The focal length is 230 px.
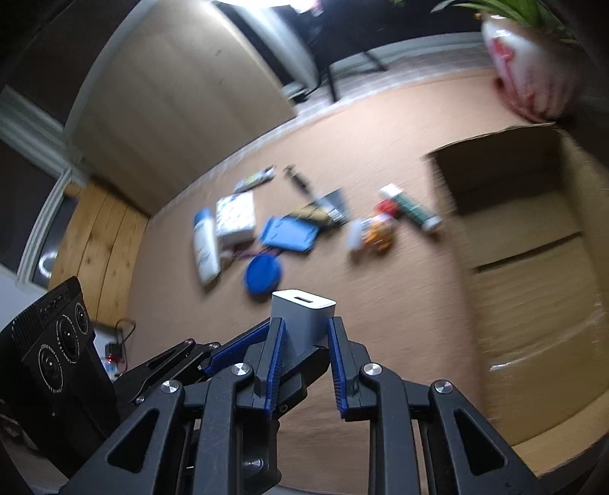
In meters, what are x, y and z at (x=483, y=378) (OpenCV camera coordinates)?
(0.143, 0.092, 0.131)

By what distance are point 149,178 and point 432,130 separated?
66.7 cm

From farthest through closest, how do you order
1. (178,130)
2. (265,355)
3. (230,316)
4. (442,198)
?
(178,130), (230,316), (442,198), (265,355)

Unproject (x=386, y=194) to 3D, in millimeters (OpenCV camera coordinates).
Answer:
(84, -72, 227)

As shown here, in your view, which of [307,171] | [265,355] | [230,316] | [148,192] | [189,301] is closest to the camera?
[265,355]

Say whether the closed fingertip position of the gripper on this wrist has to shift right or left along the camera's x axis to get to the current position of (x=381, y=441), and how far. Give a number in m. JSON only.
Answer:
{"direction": "right", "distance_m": 0.020}

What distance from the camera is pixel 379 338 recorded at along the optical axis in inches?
7.61

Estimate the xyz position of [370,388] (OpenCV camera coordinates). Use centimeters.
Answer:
(2.4, 4.6, 7.6)

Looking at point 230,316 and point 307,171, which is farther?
point 307,171

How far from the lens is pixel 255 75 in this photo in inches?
12.90

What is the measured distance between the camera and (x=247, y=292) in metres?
0.293

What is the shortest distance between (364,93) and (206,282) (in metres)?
0.423

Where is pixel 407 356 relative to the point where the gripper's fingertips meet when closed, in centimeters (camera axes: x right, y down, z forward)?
(8.5, 4.2, 4.6)

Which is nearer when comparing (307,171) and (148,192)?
(307,171)

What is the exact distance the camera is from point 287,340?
0.404 ft

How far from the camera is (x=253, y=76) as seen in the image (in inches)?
12.99

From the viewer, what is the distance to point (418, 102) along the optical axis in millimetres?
262

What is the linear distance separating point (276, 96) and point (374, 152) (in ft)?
0.826

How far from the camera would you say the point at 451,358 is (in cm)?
15.5

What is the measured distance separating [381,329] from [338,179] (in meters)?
0.188

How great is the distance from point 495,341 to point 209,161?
0.607 m

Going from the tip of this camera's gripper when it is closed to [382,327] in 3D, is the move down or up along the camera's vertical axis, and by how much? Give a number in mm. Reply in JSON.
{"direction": "down", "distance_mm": 20}

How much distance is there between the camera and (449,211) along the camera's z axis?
136 millimetres

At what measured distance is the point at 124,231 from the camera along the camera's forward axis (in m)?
0.575

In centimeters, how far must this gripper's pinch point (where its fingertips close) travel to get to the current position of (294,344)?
1.3

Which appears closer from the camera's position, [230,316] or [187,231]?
[230,316]

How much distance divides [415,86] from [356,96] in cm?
11.1
